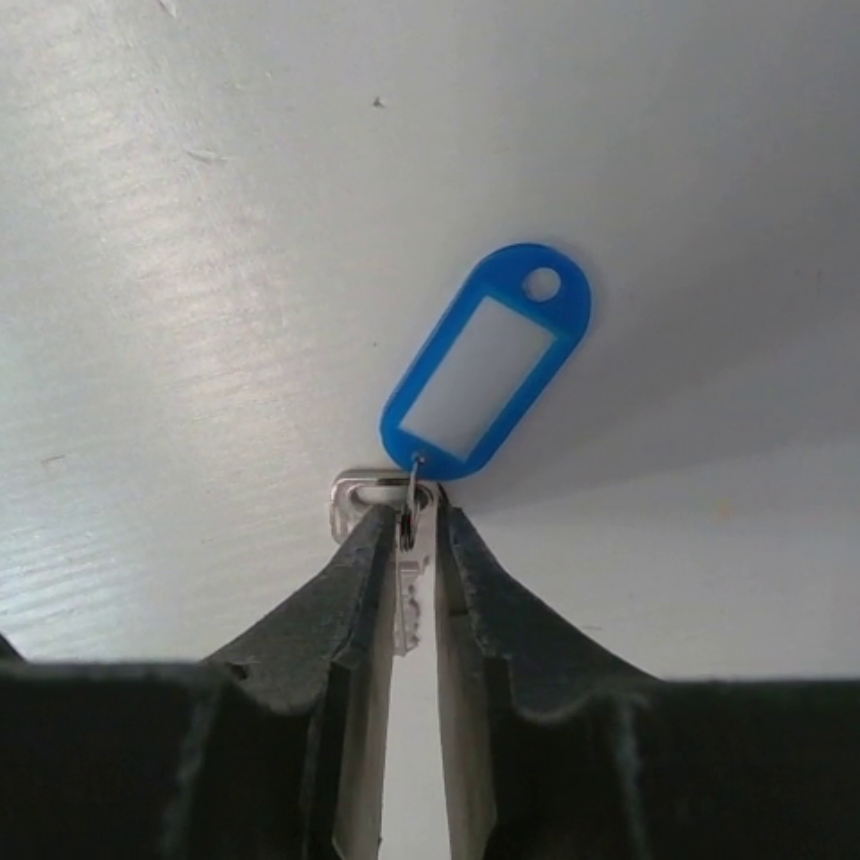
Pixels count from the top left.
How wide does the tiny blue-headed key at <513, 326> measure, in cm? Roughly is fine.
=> About 2 cm.
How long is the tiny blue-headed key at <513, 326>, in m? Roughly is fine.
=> 0.05 m or so.
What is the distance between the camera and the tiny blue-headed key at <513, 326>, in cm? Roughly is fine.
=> The depth is 13 cm.
